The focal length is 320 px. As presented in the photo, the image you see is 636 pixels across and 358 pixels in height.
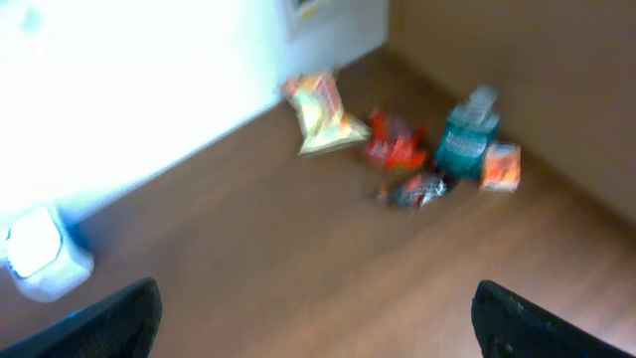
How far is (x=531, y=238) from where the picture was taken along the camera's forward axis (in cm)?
49.3

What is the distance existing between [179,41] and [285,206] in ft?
1.084

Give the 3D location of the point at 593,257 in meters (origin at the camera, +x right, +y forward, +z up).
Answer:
(0.406, 0.465, -0.115)

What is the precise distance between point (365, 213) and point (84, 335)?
51.3 cm

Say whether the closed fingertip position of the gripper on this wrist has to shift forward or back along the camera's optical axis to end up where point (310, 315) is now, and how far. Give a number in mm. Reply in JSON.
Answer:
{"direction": "forward", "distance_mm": 393}

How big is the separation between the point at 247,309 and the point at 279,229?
14.0cm

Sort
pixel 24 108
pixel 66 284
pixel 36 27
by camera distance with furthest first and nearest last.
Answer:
pixel 66 284
pixel 24 108
pixel 36 27

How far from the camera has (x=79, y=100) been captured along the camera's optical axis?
508 millimetres

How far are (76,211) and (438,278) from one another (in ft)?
2.277

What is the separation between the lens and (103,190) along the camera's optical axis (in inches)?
25.46

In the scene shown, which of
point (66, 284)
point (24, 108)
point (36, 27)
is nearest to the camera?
point (36, 27)

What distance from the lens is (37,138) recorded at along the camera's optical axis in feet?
1.681

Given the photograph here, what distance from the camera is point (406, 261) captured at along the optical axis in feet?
1.659

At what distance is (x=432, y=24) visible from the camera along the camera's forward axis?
0.636 m

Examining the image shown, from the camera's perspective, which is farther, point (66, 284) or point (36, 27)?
point (66, 284)

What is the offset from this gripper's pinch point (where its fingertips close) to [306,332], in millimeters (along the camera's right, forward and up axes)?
(-12, 381, -194)

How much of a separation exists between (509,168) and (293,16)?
46.7 centimetres

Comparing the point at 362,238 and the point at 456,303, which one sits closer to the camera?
the point at 456,303

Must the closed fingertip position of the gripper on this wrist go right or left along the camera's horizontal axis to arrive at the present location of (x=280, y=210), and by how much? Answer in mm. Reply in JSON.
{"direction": "left", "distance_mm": 63}

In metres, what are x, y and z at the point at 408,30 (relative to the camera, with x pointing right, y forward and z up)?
(0.205, 0.700, 0.322)

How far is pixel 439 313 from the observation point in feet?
1.509

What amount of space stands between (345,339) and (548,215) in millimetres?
372

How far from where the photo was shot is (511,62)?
1.742 feet

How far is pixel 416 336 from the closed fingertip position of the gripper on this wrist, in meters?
0.426

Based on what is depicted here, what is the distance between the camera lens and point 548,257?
0.475m

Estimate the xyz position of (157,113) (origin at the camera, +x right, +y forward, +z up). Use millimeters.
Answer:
(-292, 595, 119)
